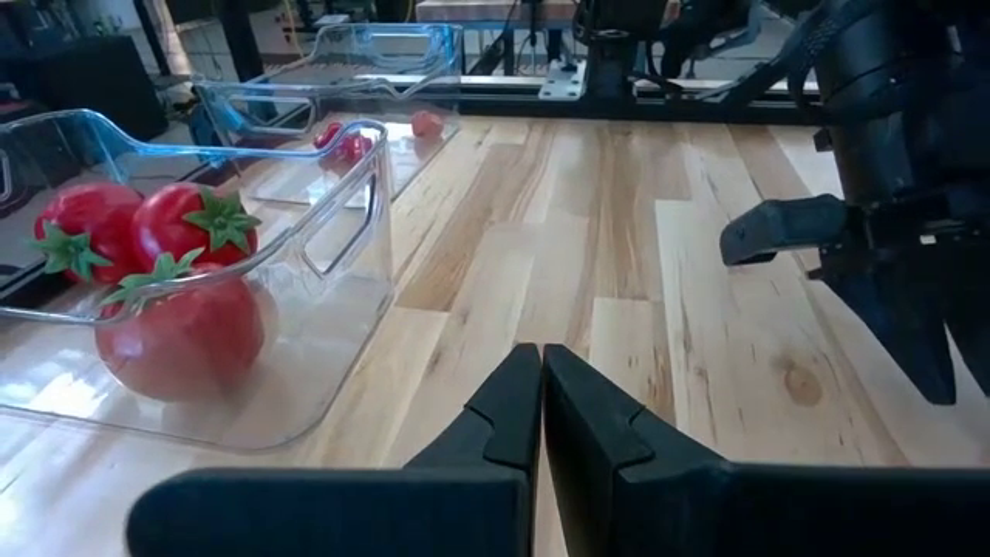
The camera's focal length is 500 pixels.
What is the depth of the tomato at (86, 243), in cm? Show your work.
Physical span ≈ 6.2 cm
Endpoints: (86, 280), (88, 183)
Span in pixels = √((88 − 86)² + (280 − 183)²) = 97 px
Depth = focal length × physical span ÷ span in pixels = 500 × 6.2 ÷ 97 = 32.0 cm
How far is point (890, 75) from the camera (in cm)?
22.3
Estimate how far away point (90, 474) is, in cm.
22.7
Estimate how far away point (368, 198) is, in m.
0.267
